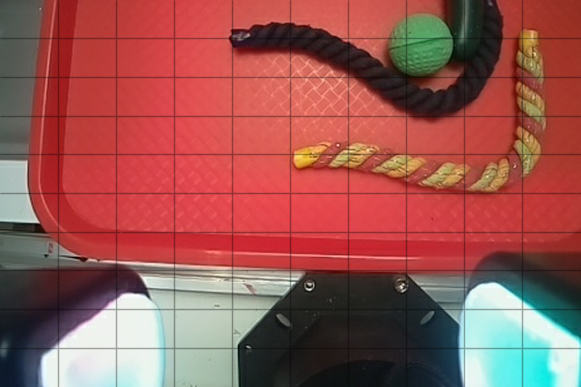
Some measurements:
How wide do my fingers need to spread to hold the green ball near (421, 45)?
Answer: 41 millimetres.
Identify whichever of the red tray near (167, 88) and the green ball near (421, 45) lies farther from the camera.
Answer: The red tray.
